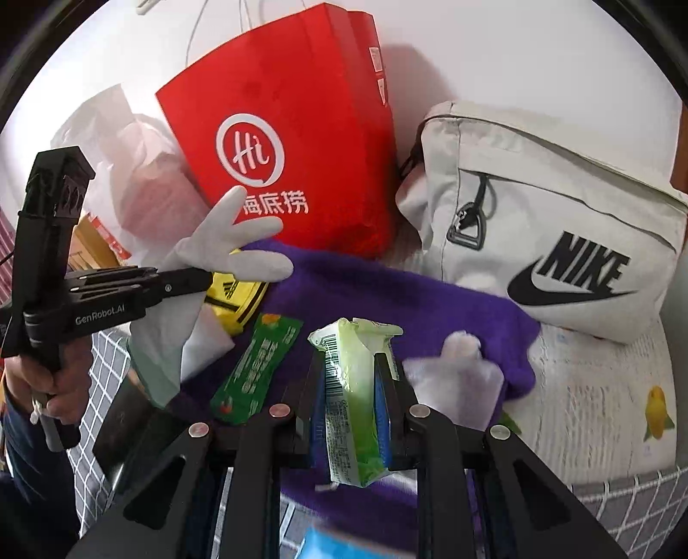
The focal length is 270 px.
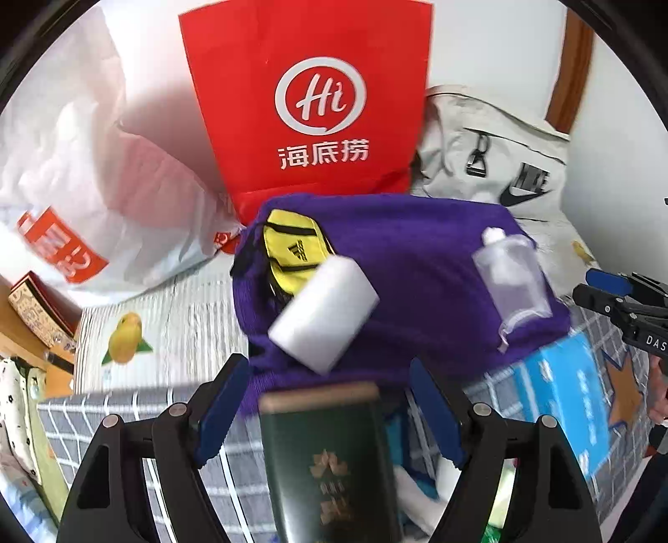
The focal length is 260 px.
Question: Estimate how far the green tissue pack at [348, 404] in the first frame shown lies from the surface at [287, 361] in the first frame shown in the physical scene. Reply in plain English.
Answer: Somewhere around 15.4 cm.

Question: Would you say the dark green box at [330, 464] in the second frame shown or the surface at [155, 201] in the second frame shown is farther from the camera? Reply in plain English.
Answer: The surface at [155, 201] in the second frame shown, by depth.

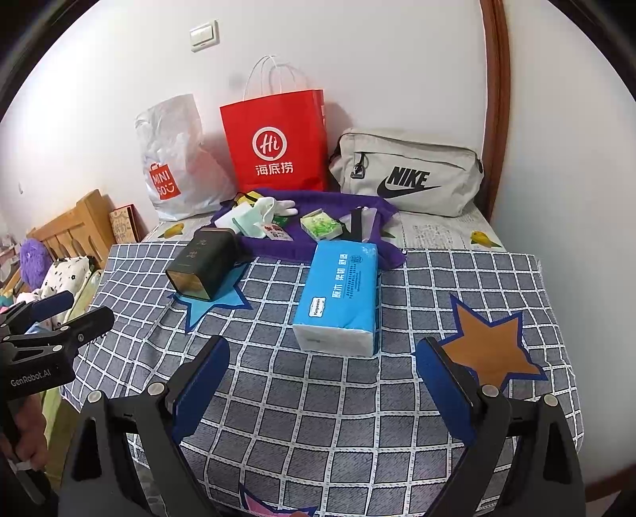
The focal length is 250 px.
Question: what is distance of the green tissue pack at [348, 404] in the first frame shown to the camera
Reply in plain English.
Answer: About 10.0 cm.

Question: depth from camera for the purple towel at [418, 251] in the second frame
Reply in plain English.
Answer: 28.5 cm.

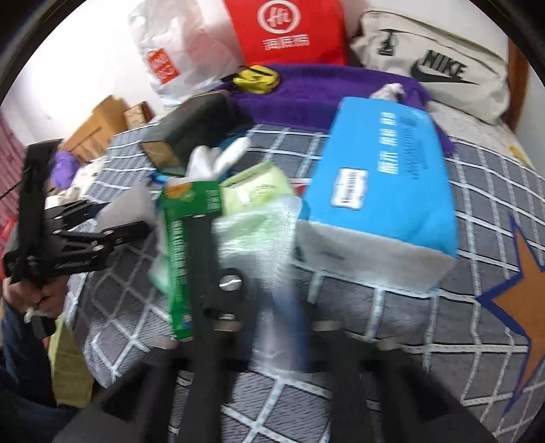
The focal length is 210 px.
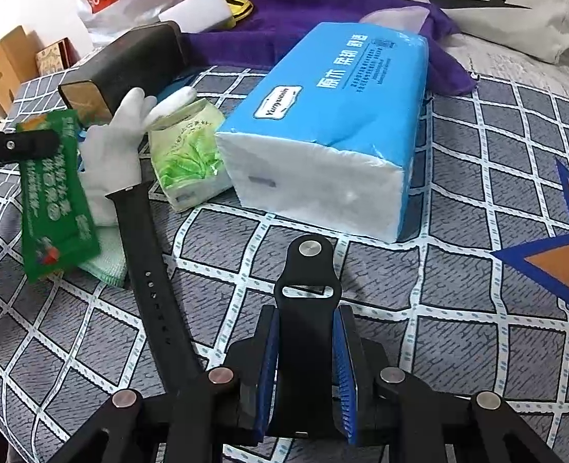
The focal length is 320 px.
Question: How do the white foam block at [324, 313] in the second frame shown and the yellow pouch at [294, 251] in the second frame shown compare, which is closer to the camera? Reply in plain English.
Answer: Looks like the white foam block.

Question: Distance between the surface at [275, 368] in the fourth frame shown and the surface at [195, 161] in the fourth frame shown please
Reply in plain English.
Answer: Somewhere around 20.0 cm.

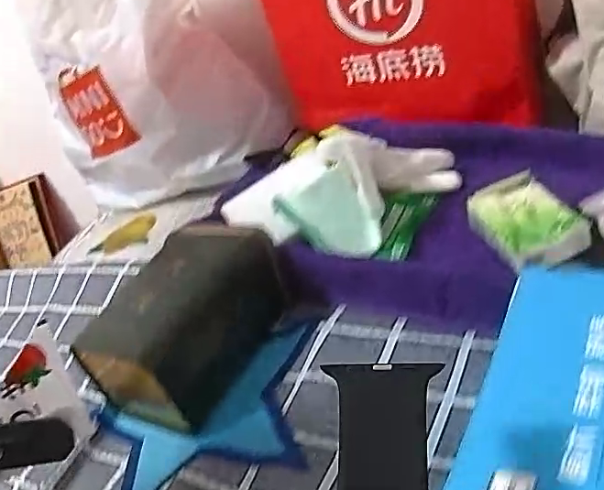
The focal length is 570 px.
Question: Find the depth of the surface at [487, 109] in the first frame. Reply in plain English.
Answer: Estimated at 15.5 cm.

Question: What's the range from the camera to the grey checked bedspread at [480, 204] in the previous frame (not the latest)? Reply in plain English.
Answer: The depth is 15.9 cm.

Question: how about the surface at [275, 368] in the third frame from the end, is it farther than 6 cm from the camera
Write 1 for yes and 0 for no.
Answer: 1

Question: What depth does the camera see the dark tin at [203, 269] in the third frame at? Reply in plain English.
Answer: About 34.0 cm from the camera.

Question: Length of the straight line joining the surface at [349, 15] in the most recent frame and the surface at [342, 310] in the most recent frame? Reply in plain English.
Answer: My estimate is 28.1 cm.

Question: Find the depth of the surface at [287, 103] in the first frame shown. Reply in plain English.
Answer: It's 17.3 cm away.

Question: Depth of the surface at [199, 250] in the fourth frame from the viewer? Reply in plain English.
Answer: Maybe 13.6 cm.

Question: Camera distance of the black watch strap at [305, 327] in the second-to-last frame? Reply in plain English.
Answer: The camera is 12.0 cm from the black watch strap at [305, 327] in the second-to-last frame.

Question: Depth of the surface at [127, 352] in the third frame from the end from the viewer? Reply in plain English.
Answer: About 12.7 cm.

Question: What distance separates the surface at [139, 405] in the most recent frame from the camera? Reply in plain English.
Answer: 31.5 cm from the camera.

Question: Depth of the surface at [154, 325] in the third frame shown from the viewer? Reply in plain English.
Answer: About 31.5 cm.

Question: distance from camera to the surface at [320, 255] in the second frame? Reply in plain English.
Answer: 25.9 cm.

